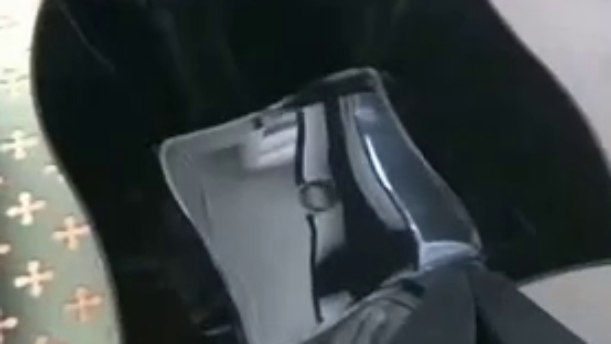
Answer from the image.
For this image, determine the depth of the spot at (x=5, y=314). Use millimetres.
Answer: The camera is 145 millimeters from the spot at (x=5, y=314).
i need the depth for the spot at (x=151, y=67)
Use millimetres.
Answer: The depth is 142 millimeters.
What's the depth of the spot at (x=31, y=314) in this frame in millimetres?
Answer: Approximately 145 millimeters.
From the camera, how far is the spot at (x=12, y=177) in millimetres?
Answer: I'd say 158 millimeters.
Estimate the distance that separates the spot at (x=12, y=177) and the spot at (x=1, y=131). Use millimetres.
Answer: That's roughly 12 millimeters.
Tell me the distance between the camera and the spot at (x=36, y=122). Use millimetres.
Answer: The camera is 163 millimeters from the spot at (x=36, y=122).
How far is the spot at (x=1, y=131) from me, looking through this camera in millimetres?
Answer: It's about 163 millimeters away.
